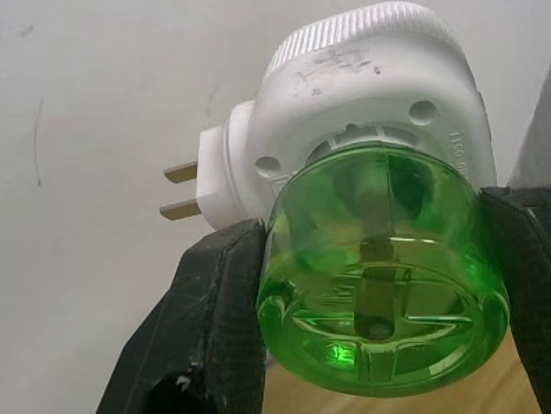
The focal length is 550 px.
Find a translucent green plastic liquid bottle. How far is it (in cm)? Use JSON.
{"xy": [382, 297], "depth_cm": 8.6}
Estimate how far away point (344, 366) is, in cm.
9.3
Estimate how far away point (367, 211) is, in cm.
8.9
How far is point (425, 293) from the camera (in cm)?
8.5
